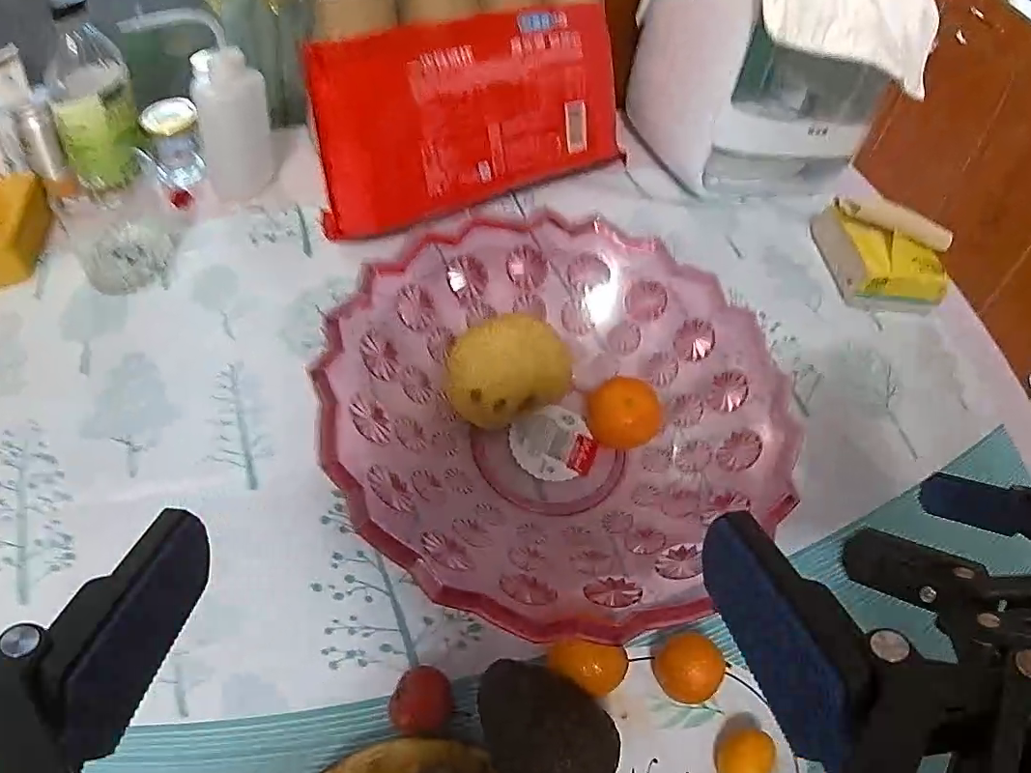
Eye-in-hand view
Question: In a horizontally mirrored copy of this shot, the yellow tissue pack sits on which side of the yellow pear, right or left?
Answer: Left.

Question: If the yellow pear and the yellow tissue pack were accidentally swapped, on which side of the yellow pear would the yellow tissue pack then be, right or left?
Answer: Left.

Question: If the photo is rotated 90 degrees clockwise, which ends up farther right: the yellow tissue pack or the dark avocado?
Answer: The yellow tissue pack.

